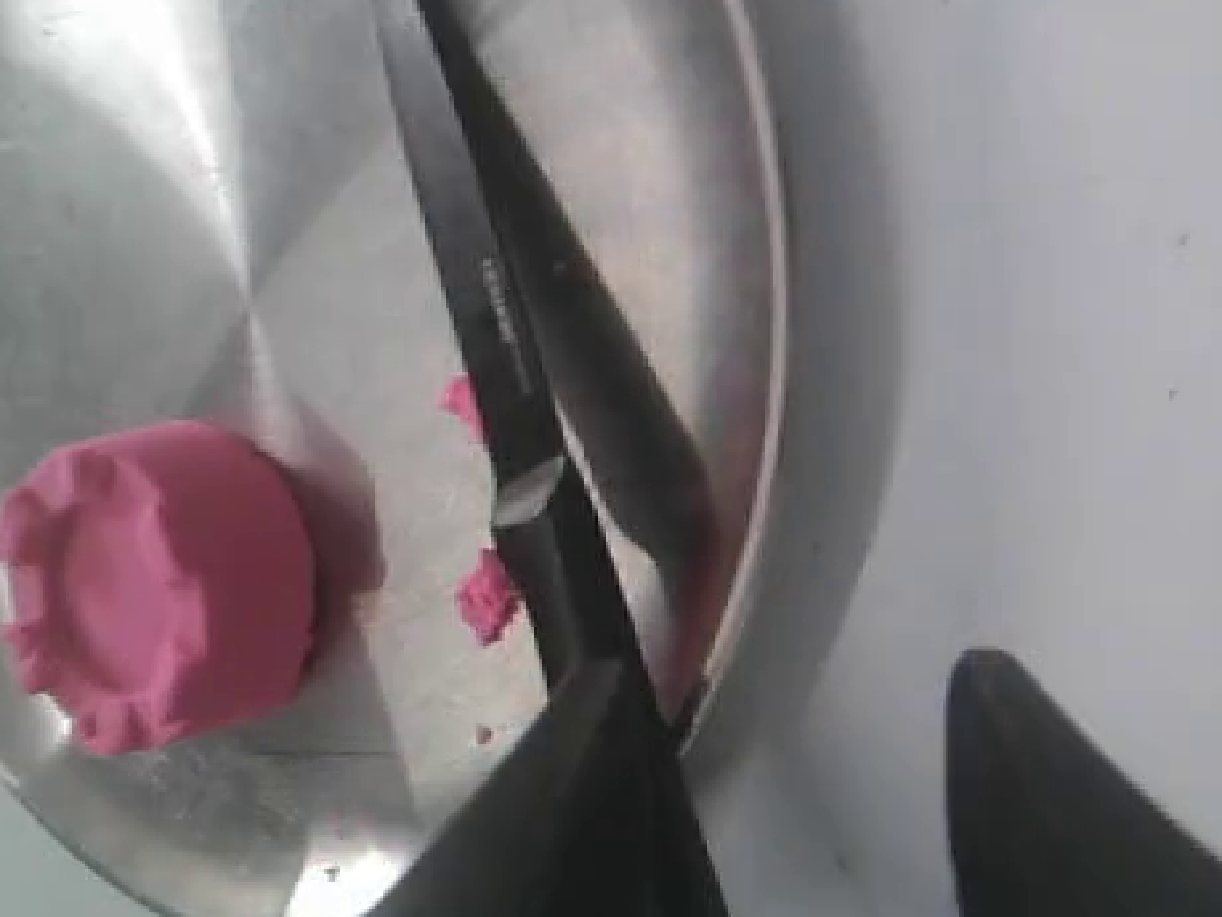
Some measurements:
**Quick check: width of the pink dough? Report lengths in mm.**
63 millimetres

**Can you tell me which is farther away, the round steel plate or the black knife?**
The round steel plate

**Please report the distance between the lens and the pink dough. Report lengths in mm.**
252 millimetres

